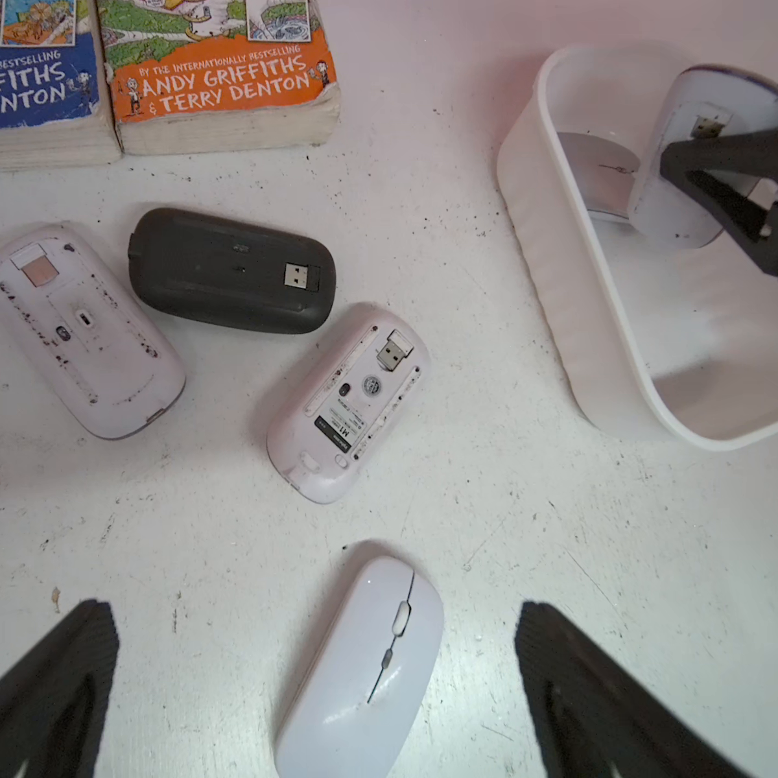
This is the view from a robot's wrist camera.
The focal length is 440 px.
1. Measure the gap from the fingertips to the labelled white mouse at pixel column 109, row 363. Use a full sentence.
The labelled white mouse at pixel column 109, row 363 is located 0.17 metres from the end effector's fingertips.
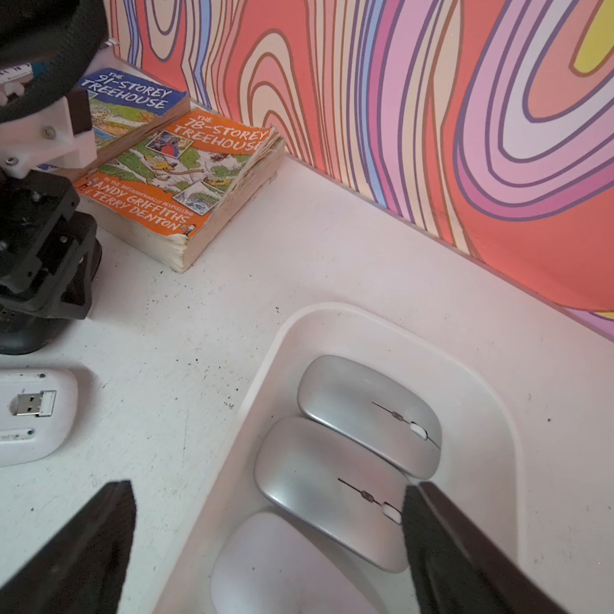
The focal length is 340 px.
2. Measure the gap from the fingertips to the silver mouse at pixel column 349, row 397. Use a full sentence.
The silver mouse at pixel column 349, row 397 is located 0.18 metres from the end effector's fingertips.
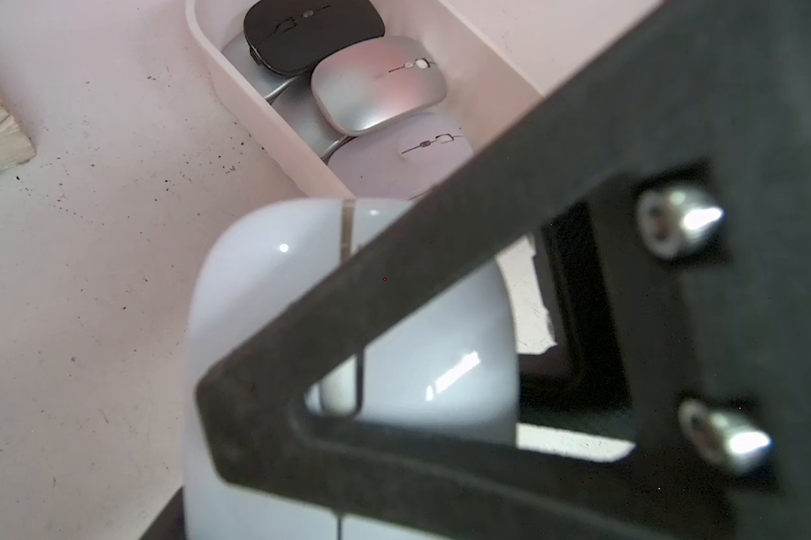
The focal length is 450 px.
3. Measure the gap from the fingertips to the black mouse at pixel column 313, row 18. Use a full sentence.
The black mouse at pixel column 313, row 18 is located 0.30 metres from the end effector's fingertips.
